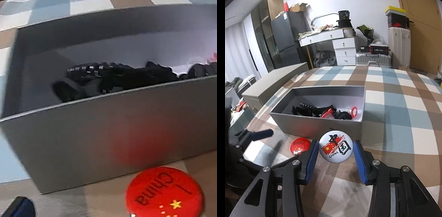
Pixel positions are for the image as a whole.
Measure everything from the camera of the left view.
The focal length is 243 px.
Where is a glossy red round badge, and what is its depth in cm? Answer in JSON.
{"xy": [164, 200], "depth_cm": 12.8}
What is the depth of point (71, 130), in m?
0.104
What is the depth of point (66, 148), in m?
0.111
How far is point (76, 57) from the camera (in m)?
0.179
